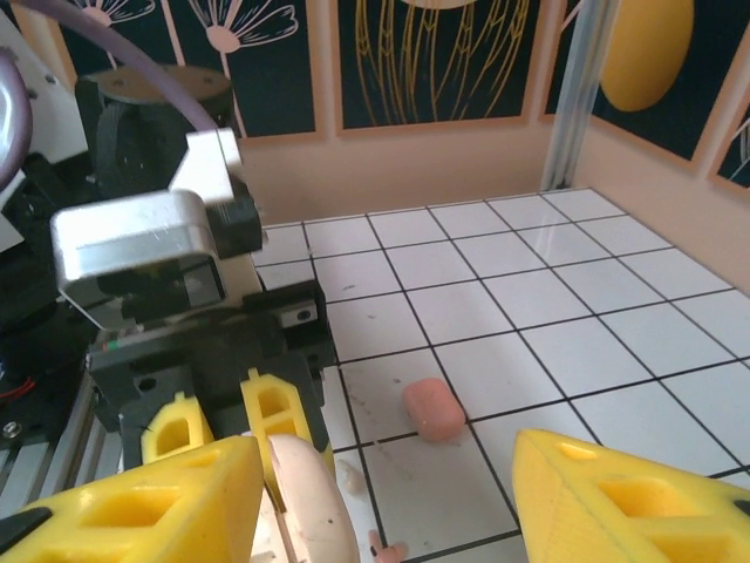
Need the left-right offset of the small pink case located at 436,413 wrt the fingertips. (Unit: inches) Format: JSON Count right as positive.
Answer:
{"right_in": 2.0}
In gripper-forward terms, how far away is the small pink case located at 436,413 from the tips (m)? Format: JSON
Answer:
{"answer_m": 0.240}
